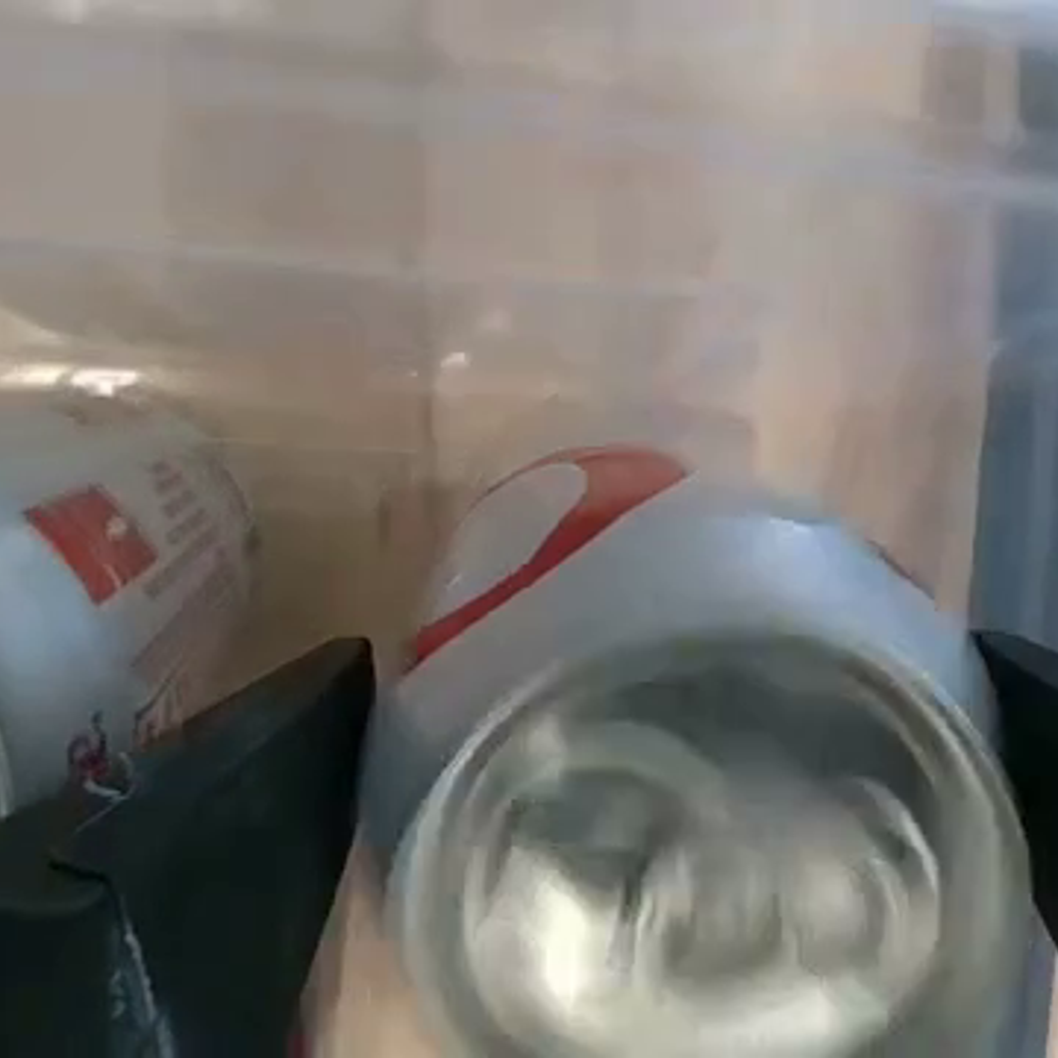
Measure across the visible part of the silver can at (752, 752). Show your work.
Actual span: about 5.7 cm
Edges: (368, 752), (988, 752)
Span in pixels = 988 - 368 = 620 px
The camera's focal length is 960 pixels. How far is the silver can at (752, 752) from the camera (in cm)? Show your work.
Distance = focal length * actual span / span in pixels = 960 * 5.7 / 620 = 8.8 cm
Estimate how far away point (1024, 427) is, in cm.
23.4
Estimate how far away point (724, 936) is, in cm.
8.7
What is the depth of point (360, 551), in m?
0.21
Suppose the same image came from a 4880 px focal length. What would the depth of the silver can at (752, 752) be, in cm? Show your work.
Distance = focal length * actual span / span in pixels = 4880 * 5.7 / 620 = 44.9 cm
